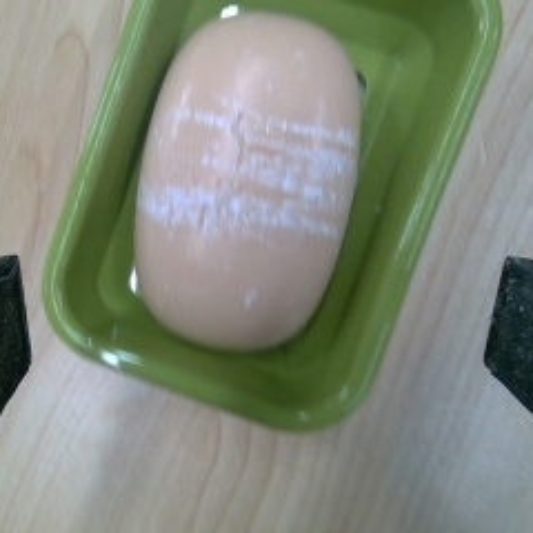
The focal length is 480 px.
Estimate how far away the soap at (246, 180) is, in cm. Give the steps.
True size ≈ 5.5 cm
Edges: (144, 160), (348, 201)
Size in the image = √((348 − 144)² + (201 − 160)²) = 208 px
Depth = focal length × true size ÷ size in the image = 480 × 5.5 ÷ 208 = 12.7 cm
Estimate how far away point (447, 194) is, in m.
0.153
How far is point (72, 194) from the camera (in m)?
0.128
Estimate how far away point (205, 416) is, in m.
0.163
